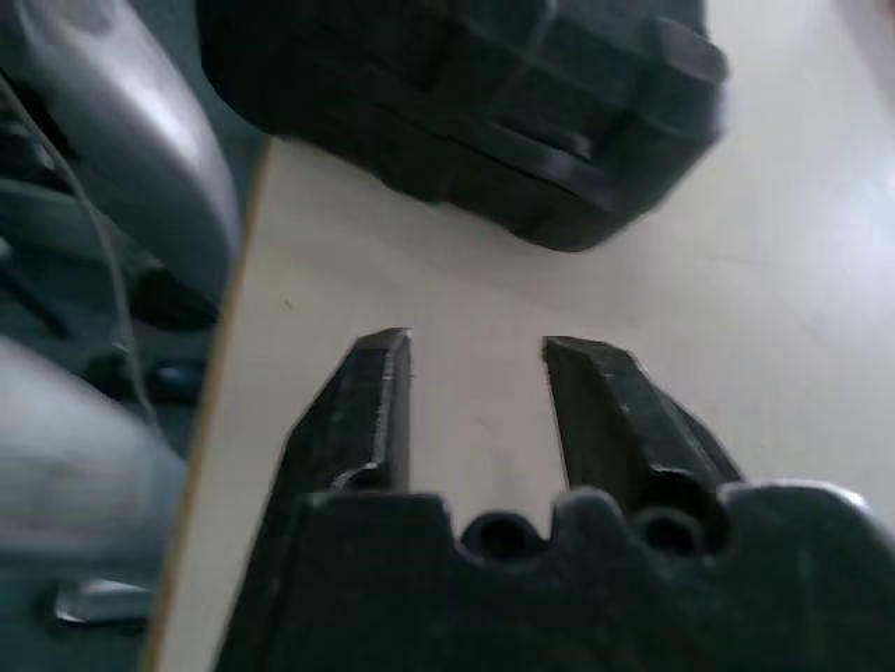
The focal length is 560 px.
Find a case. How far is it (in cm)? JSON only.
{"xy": [476, 98], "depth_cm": 13.7}
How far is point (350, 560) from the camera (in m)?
0.054
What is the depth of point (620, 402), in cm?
7.4
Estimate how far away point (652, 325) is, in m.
0.179
